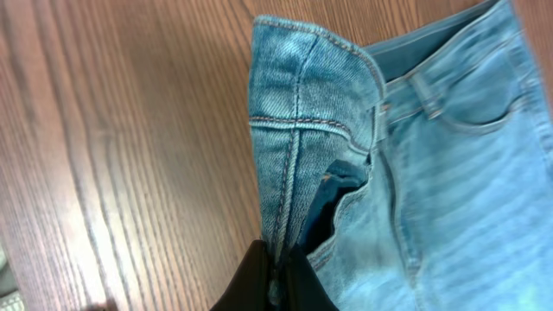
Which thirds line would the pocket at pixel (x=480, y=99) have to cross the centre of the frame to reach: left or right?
Left
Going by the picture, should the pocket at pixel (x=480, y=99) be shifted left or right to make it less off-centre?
Left
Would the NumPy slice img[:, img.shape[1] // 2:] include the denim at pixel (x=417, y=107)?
Yes
